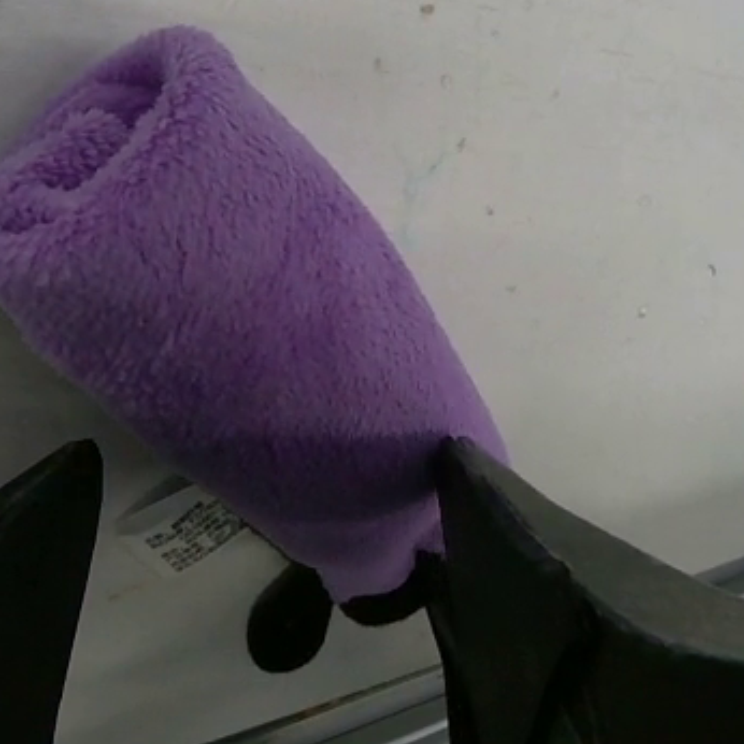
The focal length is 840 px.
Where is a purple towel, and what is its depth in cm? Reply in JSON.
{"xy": [166, 239], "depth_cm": 11.1}
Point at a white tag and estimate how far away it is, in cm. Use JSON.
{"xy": [170, 530], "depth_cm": 18.7}
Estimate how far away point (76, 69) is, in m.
0.14
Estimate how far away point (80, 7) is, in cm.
13.9
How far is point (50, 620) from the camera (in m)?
0.12
